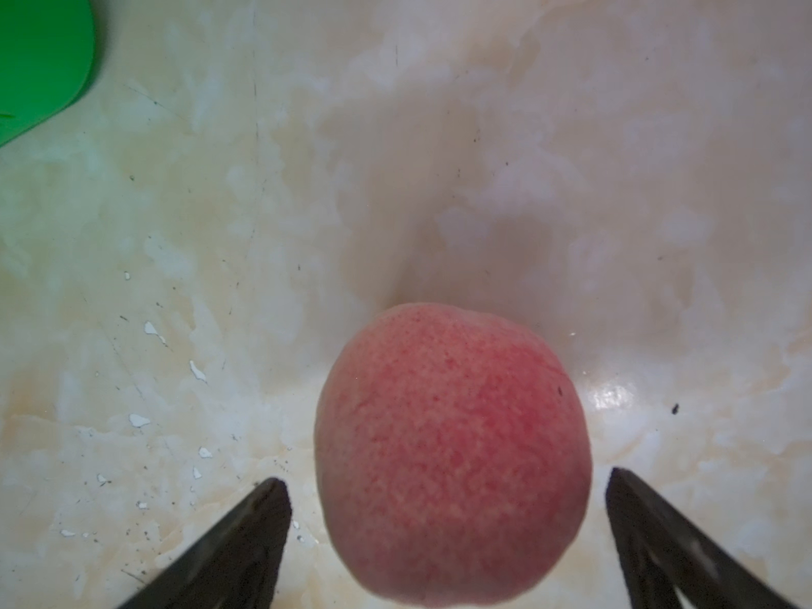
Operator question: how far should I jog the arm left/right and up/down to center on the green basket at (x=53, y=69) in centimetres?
14.9 cm to the left / 10.2 cm up
